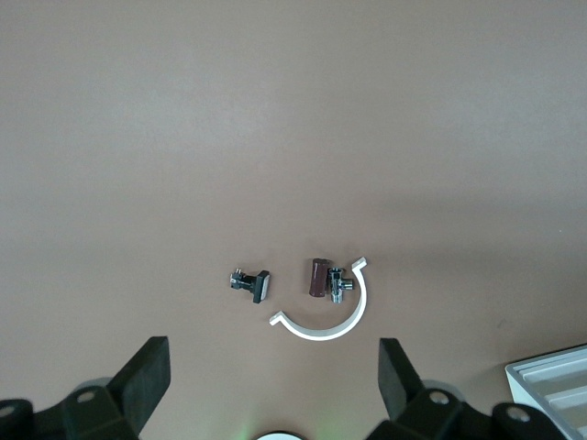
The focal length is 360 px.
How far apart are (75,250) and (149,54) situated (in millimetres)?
369

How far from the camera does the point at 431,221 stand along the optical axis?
1.951ft

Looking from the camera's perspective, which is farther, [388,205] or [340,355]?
[340,355]

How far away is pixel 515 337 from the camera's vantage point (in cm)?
62.7

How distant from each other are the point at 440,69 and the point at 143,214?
1.792 ft

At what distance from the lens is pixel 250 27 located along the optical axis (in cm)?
55.2

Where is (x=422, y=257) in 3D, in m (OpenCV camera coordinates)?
(0.216, 0.057, 0.608)

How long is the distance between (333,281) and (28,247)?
557 mm

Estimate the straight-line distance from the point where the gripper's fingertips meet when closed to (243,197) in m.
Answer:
0.461

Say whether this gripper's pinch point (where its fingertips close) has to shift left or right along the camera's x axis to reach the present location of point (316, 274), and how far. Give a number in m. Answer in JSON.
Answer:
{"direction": "right", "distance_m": 0.045}

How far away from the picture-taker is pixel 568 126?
0.553 metres

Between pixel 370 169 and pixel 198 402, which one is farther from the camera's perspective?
pixel 198 402

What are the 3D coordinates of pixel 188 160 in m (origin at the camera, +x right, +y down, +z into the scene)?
(-0.182, -0.107, 0.599)

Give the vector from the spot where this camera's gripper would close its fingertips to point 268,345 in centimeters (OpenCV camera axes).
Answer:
(-4.2, 16.2, 49.2)

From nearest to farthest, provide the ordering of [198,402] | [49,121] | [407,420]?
[407,420]
[49,121]
[198,402]

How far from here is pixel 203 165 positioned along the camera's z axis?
59.9cm

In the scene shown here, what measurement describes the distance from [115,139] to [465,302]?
0.665 metres

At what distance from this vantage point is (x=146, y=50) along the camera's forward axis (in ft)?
1.862

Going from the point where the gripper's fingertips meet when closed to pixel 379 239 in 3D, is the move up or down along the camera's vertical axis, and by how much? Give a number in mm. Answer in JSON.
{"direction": "up", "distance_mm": 35}

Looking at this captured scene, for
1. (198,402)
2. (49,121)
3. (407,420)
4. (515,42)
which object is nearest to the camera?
(407,420)

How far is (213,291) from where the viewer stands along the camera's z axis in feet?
2.106

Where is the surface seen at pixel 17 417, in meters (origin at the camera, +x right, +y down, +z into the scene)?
(-0.074, 0.051, 0.094)

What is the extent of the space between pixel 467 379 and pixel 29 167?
0.871 metres

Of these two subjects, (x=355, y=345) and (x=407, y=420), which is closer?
(x=407, y=420)

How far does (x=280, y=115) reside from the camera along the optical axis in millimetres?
576

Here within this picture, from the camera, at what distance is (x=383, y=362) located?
149 mm

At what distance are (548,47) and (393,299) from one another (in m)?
0.461
